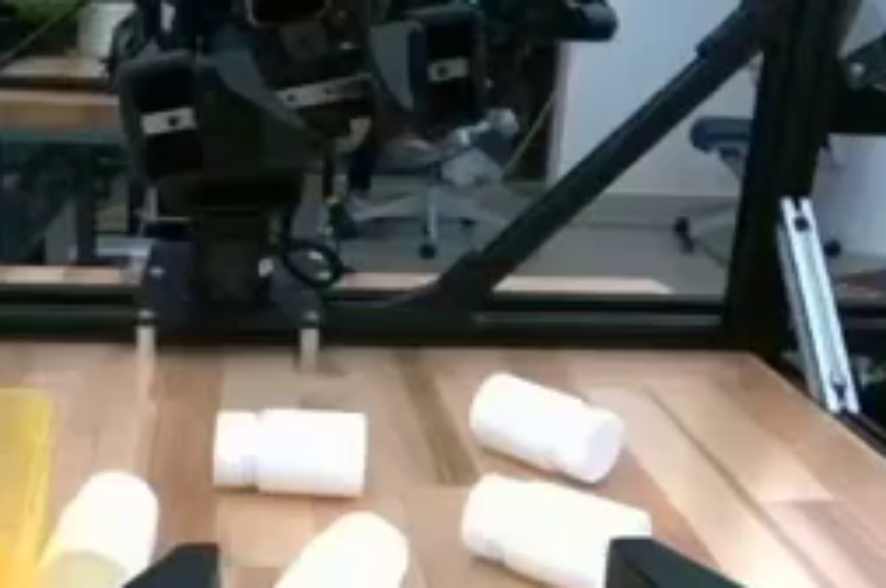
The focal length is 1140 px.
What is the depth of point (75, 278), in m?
0.84
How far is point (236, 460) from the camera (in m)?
0.55
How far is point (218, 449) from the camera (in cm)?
55.6
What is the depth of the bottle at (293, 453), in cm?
56.2
